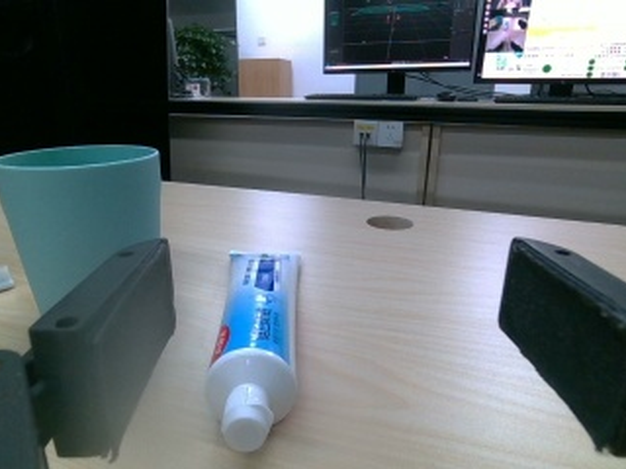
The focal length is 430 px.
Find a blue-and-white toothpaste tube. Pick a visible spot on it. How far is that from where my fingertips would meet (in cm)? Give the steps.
Where the fingertips would meet: pixel (334, 258), depth ~ 11.2 cm
Blue-and-white toothpaste tube: pixel (251, 380), depth ~ 16.7 cm
Forward = object depth - fingertip depth = 16.7 - 11.2 = 5.5 cm
Right of the fingertips ~ -2.8 cm
Down from the fingertips ~ 5.1 cm
Straight-line distance = sqrt(forward**2 + right**2 + down**2) = sqrt(5.5**2 + (-2.8)**2 + 5.1**2) = 8.0 cm
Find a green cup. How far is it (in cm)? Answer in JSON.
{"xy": [77, 190], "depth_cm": 20.6}
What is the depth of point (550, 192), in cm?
133.5
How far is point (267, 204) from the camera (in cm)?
52.3
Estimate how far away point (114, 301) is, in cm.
7.2
